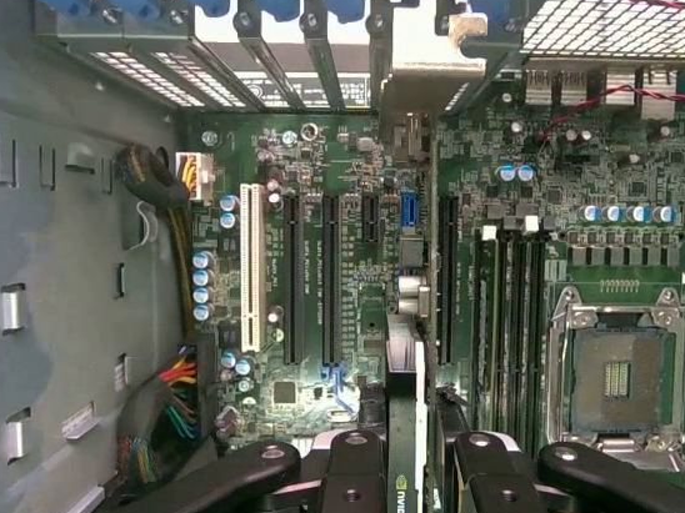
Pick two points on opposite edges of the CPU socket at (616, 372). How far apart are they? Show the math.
Actual size: about 8.0 cm
Edge pixels: (615, 448), (617, 305)
Apparent size = sqrt((617 - 615)^2 + (448 - 305)^2) = 143 px
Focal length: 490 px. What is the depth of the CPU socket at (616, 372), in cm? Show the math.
Depth = focal length * actual size / apparent size = 490 * 8.0 / 143 = 27.4 cm
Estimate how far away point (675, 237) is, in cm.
26.6
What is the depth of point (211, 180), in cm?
25.2
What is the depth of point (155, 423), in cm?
20.9
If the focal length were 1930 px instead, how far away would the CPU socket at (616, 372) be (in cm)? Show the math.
Depth = focal length * actual size / apparent size = 1930 * 8.0 / 143 = 108.0 cm
